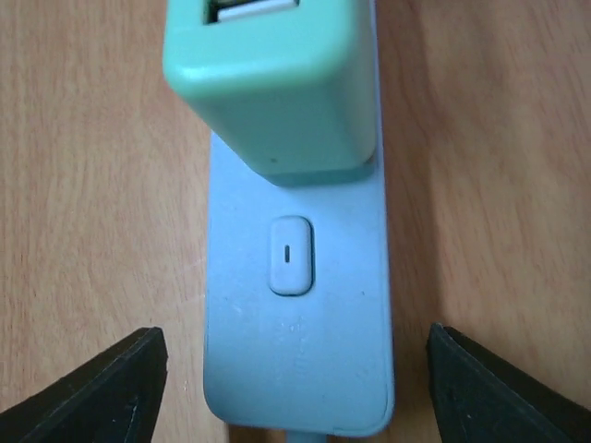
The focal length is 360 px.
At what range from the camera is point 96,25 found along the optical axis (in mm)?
151

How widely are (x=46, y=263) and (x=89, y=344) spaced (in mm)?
36

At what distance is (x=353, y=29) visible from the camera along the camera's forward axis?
0.135 feet

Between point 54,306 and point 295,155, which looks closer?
point 295,155

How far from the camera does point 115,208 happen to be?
0.433ft

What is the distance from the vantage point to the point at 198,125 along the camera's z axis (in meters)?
0.13

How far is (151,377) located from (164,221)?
0.05 metres

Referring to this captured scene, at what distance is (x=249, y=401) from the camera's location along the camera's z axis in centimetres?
7.9

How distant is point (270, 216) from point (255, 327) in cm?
2.6

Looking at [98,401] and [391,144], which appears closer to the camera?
[98,401]

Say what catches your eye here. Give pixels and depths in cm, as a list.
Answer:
- strip [295,305]: 8.1 cm

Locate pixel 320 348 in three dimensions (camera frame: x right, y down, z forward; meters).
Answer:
(0.006, 0.028, 0.078)

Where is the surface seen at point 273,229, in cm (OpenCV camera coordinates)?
(-0.4, 0.2, 8.4)

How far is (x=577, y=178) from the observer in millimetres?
96

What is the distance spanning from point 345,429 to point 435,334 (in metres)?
0.03

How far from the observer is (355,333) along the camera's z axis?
7.7 cm

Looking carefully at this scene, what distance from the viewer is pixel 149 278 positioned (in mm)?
124

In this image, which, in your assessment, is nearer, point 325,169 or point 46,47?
point 325,169
